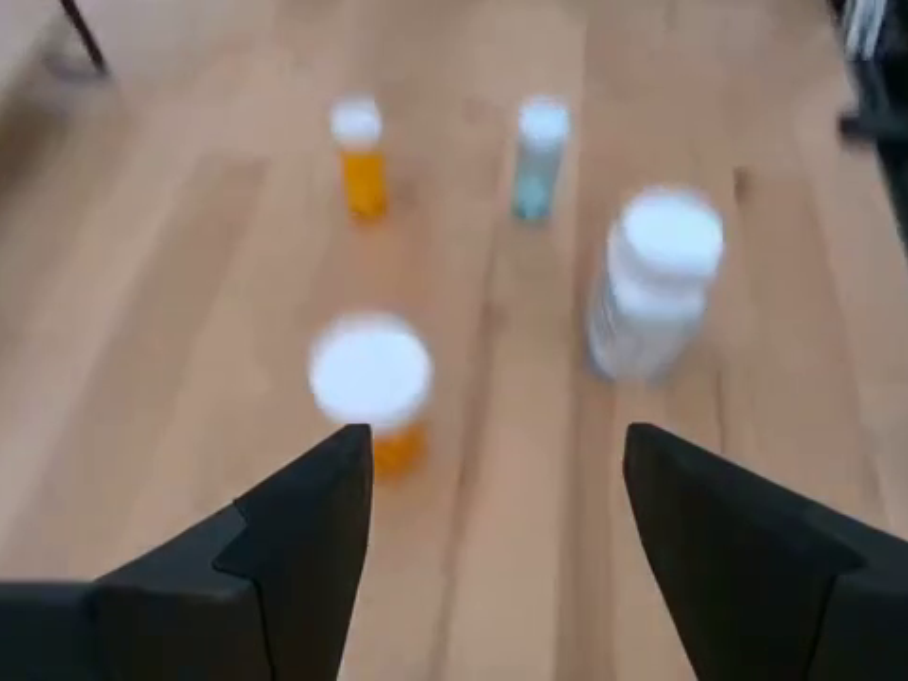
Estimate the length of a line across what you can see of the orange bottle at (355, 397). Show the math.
Physical size ≈ 4.1 cm
Opposite edges: (314, 397), (428, 397)
Size in the image = 428 - 314 = 114 px
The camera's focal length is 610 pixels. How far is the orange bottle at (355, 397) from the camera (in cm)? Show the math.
Distance = focal length * physical size / size in the image = 610 * 4.1 / 114 = 21.9 cm
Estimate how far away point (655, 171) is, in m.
0.372
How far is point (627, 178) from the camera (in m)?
0.368
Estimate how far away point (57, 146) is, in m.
0.383
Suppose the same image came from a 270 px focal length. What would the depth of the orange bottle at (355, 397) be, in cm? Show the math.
Distance = focal length * physical size / size in the image = 270 * 4.1 / 114 = 9.7 cm
